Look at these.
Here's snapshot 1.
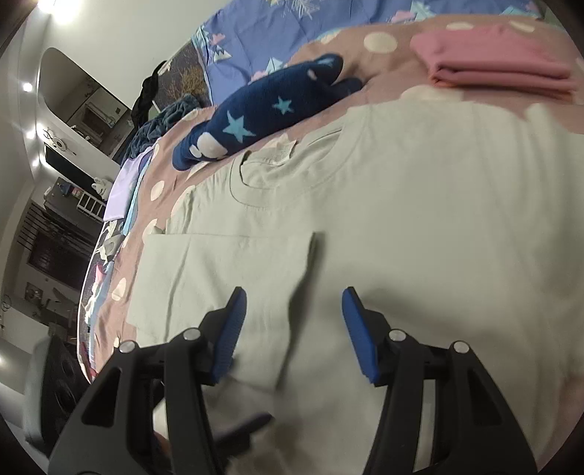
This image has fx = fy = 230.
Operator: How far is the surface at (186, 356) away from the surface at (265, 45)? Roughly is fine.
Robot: Just about 99 centimeters.
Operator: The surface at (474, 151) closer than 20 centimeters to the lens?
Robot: yes
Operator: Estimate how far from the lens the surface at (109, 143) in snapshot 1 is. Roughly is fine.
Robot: 245 centimeters, roughly.
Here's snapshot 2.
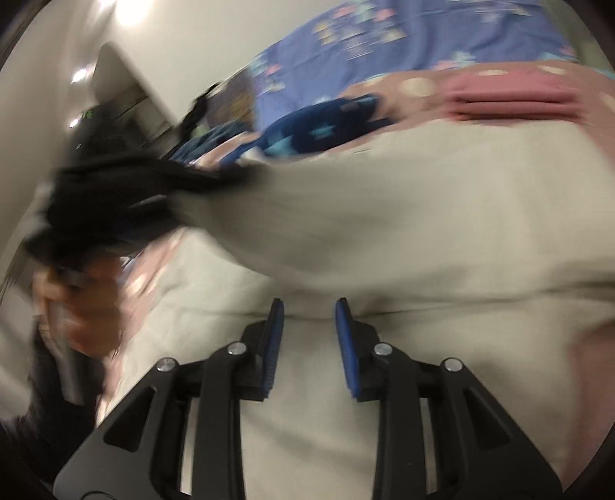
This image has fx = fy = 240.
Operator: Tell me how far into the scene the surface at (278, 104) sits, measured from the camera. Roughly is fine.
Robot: 91 centimeters.
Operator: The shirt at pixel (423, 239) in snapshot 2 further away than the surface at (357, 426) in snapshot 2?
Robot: yes
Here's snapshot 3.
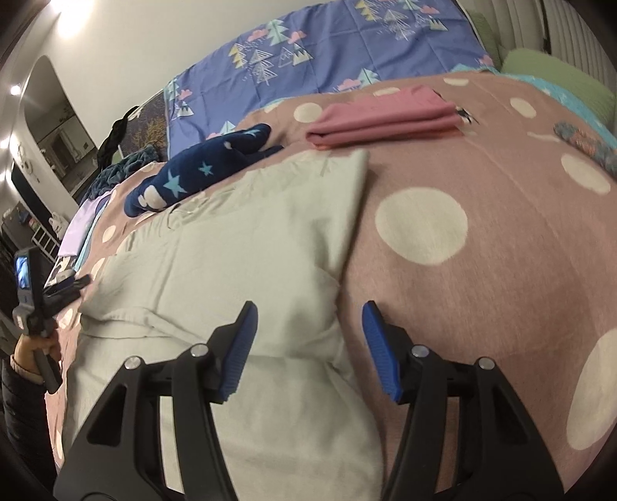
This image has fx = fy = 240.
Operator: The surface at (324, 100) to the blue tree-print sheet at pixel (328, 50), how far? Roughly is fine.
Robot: The distance is about 44 centimeters.
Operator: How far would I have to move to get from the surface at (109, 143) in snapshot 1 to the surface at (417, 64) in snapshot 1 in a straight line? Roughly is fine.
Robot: Somewhere around 390 centimeters.
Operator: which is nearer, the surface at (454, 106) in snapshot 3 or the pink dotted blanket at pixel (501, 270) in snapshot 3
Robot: The pink dotted blanket at pixel (501, 270) in snapshot 3 is in front.
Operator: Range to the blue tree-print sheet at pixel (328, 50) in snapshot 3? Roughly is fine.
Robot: Somewhere near 69 centimeters.
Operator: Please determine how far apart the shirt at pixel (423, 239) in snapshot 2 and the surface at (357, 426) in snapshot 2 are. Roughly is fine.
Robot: Roughly 11 centimeters in a straight line.
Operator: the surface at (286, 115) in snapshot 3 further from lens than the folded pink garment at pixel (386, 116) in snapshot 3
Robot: yes
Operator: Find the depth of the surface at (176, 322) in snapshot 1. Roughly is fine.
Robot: 22 centimeters.
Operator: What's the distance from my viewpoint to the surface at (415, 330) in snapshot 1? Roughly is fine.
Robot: Maybe 10 centimeters.
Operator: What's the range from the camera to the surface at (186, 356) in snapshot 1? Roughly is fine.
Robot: About 6 centimeters.
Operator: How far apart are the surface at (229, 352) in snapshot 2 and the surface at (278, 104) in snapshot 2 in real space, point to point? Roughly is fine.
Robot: Best guess: 106 centimeters.
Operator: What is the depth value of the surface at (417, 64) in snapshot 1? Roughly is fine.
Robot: Depth: 25 centimeters.
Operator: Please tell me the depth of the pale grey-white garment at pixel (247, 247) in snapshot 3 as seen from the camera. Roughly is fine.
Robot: The depth is 21 centimeters.
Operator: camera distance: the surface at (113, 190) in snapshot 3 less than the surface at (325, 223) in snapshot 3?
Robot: no
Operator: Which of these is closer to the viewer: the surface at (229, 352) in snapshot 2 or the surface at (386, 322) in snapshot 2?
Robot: It looks like the surface at (229, 352) in snapshot 2 is nearer.
